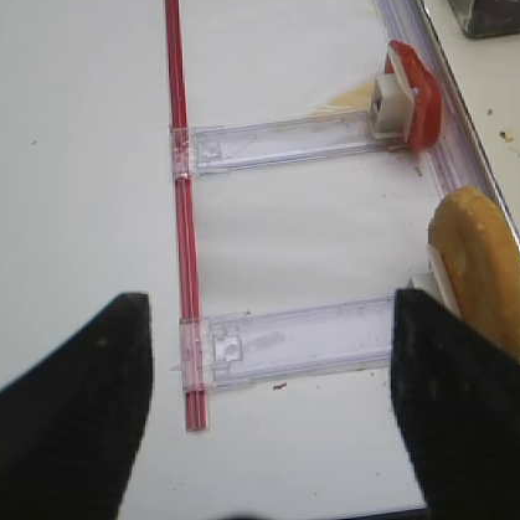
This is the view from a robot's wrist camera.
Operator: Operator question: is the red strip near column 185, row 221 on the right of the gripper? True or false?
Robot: False
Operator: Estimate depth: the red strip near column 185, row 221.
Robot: The camera depth at the red strip near column 185, row 221 is 37.9 cm.
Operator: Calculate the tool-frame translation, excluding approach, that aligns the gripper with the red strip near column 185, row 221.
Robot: Aligning the claw with the red strip near column 185, row 221 in the tool frame takes 5.0 cm to the left and 8.4 cm down.
